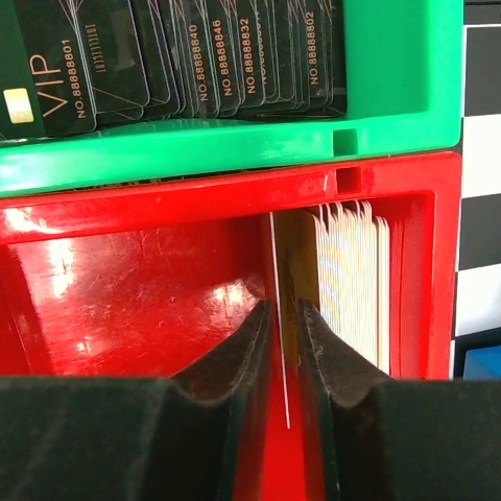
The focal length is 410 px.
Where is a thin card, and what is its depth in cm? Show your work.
Position in the image: (108, 33)
Edge pixels: (86, 58), (139, 45)
Span in pixels = √((139 - 86)² + (58 - 45)²) = 55 px
Real span ≈ 1.8 cm
Depth = focal length · real span / span in pixels = 410 · 1.8 / 55 = 13.4 cm
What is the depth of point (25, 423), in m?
0.031
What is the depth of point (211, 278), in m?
0.184
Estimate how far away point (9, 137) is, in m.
0.143
